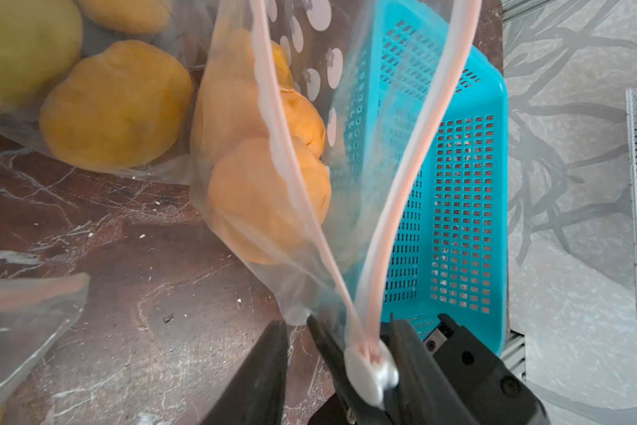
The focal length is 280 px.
Align with the yellow wrinkled potato at column 12, row 22: left or right? Tell me briefly.
I'm going with left.
If I want the jaws centered on the yellow wrinkled potato at column 12, row 22 vertically in the wrist view, how far up or down do I go? Tell me briefly.
0.089 m up relative to the gripper axis.
In the direction the fingers point, how far is the yellow wrinkled potato at column 12, row 22 ahead of the jaws? Tell me briefly.
0.093 m in the pointing direction.
